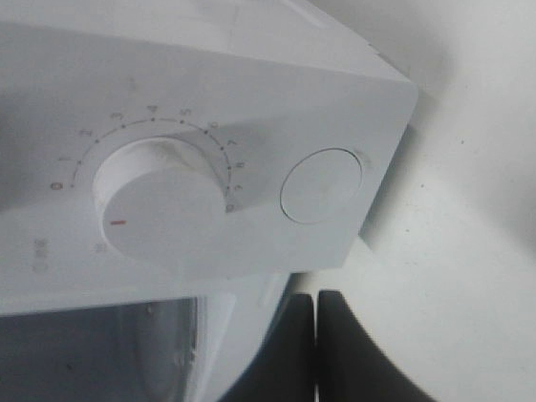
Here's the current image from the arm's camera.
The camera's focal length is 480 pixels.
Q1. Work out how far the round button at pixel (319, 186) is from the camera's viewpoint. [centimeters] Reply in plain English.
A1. The image puts the round button at pixel (319, 186) at a depth of 18.1 cm.

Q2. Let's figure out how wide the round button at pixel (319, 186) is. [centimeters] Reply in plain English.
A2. In reality, the round button at pixel (319, 186) is 3.4 cm wide.

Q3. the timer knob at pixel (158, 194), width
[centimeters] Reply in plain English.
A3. The real width of the timer knob at pixel (158, 194) is roughly 3.5 cm.

